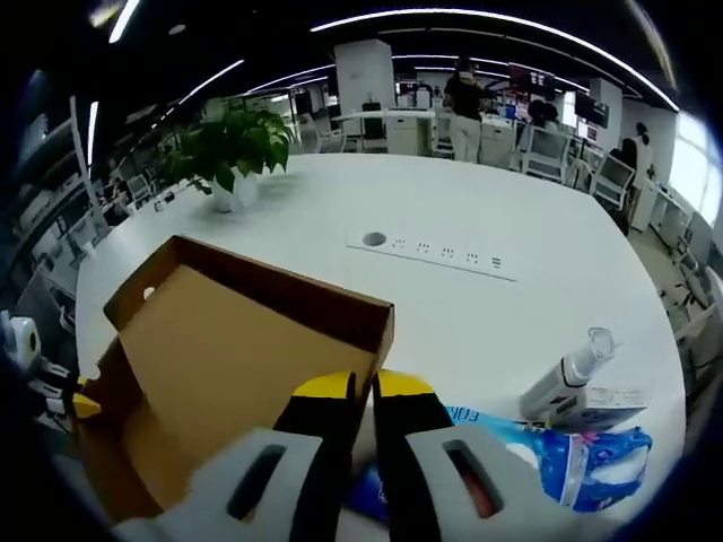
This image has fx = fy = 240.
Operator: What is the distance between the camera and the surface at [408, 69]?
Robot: 4.074 m
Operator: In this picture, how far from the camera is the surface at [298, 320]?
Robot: 0.165 m
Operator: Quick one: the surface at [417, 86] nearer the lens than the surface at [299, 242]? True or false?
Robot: False
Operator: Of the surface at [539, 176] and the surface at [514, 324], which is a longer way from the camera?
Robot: The surface at [539, 176]
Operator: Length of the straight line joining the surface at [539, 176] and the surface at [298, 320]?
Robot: 2.475 m
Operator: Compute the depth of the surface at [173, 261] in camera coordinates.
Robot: 0.234 m
